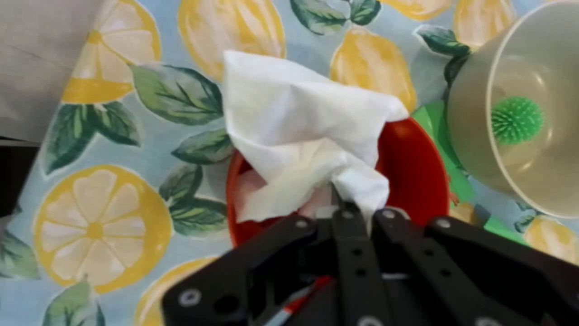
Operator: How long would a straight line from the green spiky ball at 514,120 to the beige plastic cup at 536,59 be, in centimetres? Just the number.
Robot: 6.2
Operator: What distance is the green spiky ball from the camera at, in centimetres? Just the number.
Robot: 25.0
